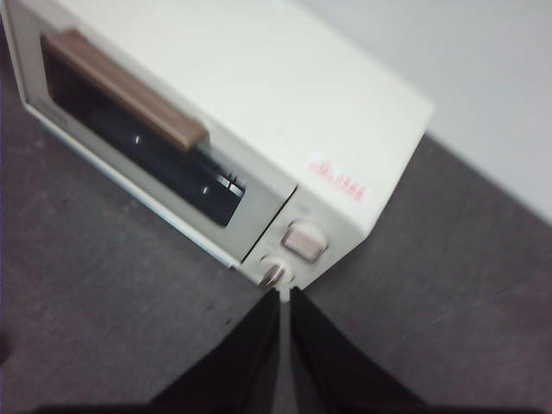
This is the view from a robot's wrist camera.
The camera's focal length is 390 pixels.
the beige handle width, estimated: 2.3 cm
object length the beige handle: 13.2 cm
